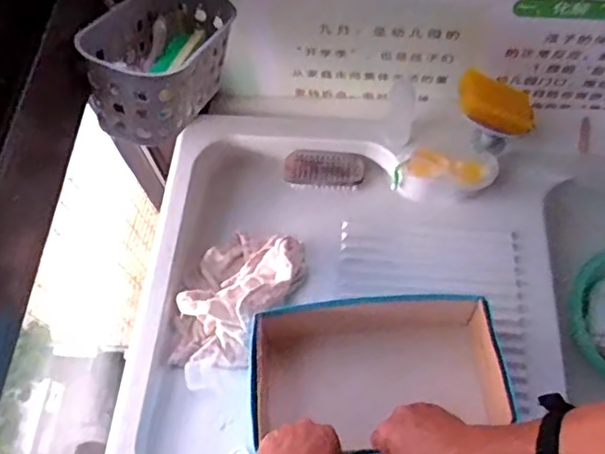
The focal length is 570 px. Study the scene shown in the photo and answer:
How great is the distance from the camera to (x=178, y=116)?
25.30 inches

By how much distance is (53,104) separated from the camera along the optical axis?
58.4 centimetres

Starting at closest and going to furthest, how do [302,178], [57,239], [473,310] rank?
1. [473,310]
2. [302,178]
3. [57,239]

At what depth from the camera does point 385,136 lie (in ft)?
2.760

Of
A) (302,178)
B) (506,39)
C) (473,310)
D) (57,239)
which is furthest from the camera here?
(57,239)

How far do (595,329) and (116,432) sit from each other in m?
0.717

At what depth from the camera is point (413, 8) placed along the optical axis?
2.390ft

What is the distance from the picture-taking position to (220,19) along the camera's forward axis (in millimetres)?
725

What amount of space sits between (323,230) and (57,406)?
661mm

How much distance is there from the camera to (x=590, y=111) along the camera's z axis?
0.867 m

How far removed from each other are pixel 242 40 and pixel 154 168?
275 millimetres

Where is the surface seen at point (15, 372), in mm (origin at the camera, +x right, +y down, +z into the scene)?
(-545, 277, 1097)

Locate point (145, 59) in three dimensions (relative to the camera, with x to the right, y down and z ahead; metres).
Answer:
(-0.184, -0.197, 0.674)

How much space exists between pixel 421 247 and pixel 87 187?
79.0cm

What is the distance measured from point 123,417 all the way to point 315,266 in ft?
1.059

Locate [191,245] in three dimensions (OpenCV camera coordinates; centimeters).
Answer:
(-15.6, 2.6, 81.2)

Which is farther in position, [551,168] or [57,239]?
[57,239]

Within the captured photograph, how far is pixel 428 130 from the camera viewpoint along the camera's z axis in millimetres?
903

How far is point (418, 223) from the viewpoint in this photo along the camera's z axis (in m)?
0.855

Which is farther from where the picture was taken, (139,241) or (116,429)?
(139,241)

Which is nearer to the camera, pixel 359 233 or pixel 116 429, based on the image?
pixel 116 429

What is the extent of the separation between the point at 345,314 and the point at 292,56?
38.8cm

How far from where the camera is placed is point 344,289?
0.824m
